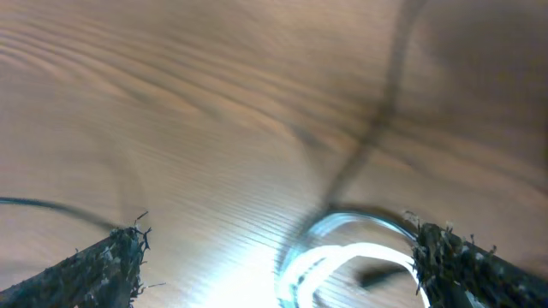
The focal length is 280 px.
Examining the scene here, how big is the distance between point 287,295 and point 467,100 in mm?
204

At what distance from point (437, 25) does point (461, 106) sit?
6.9 centimetres

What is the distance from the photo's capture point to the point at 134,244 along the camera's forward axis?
92mm

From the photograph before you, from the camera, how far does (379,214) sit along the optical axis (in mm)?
211

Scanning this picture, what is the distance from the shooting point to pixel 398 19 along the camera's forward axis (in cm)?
22.9

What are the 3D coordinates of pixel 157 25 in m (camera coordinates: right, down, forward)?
(-0.117, -0.131, 0.285)

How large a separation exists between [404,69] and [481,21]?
0.067m

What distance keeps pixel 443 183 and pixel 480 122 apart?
0.053 metres

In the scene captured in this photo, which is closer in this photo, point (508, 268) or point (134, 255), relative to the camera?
point (508, 268)

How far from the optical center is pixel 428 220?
0.667ft

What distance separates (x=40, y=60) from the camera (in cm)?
31.7

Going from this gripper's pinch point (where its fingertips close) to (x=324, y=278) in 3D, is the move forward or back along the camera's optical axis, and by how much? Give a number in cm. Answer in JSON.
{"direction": "forward", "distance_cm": 11.9}

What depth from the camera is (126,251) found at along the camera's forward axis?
3.43 inches

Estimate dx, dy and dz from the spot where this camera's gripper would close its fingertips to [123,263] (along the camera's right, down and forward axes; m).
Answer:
(-0.046, 0.000, -0.009)

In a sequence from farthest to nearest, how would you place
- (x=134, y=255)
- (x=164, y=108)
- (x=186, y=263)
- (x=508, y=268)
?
(x=164, y=108)
(x=186, y=263)
(x=134, y=255)
(x=508, y=268)

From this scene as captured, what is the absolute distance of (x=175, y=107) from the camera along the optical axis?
0.873ft

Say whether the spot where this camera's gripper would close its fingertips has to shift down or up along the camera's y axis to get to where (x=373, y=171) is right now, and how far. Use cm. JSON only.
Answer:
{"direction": "up", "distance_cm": 2.0}

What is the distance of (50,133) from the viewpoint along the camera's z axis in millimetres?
298

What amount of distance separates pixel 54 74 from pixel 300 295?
1.136ft

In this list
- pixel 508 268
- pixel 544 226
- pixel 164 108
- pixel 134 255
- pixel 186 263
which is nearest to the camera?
pixel 508 268

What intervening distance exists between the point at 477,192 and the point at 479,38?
0.386ft

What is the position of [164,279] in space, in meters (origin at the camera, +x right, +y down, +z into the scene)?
(-0.094, 0.113, 0.245)

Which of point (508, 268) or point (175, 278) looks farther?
point (175, 278)

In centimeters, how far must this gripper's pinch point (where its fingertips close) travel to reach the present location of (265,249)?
14.1

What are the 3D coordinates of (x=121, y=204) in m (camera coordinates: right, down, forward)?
(-0.144, 0.050, 0.266)

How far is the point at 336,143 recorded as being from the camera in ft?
0.743

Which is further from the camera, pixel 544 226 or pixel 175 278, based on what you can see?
pixel 175 278
